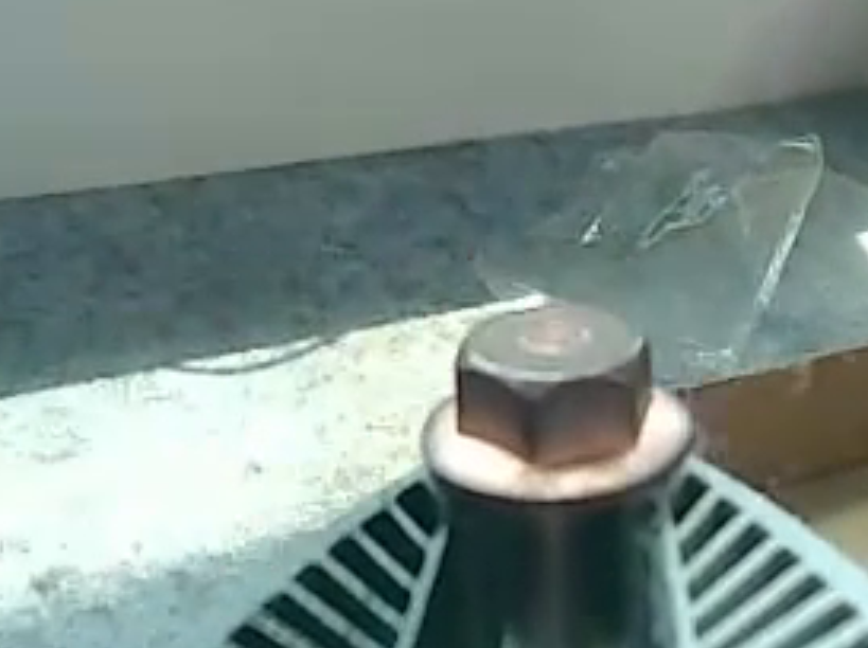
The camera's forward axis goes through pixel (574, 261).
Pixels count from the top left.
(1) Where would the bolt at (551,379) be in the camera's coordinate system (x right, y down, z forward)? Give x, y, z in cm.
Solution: (-0.2, 0.9, 10.5)
